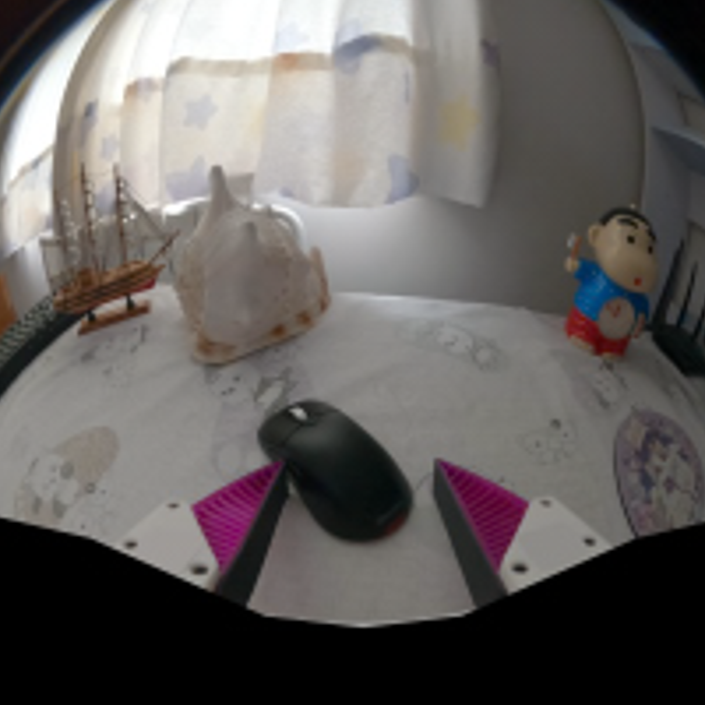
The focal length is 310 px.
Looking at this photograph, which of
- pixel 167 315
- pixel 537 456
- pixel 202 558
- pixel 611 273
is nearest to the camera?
pixel 202 558

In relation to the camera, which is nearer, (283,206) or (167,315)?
(167,315)

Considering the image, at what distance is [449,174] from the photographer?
0.493m

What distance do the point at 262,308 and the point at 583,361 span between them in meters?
0.407

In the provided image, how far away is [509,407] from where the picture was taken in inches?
10.59

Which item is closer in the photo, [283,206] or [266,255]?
[266,255]

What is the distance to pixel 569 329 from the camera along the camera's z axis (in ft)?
1.245

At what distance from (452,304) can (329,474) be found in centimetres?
33.4

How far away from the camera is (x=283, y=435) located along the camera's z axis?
7.76 inches

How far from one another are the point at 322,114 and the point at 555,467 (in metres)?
0.584

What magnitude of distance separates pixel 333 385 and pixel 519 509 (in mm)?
211

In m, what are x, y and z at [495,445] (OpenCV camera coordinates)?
(0.120, 0.080, 0.233)

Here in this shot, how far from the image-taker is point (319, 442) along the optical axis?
188 millimetres

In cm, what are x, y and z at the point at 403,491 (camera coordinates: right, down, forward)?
(3.2, 8.9, 18.0)

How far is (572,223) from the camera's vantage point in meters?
0.526

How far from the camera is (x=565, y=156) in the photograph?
0.442 m

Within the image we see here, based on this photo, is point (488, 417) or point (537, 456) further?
point (488, 417)

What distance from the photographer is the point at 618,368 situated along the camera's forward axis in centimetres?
32.0

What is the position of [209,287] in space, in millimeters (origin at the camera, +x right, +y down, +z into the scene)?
(-140, -63, 275)

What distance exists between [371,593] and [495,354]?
28.9 centimetres

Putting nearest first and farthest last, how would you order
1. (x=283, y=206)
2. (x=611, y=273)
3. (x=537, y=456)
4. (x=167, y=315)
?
(x=537, y=456)
(x=611, y=273)
(x=167, y=315)
(x=283, y=206)

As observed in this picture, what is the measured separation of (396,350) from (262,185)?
42.9cm

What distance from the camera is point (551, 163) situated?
46.4 centimetres
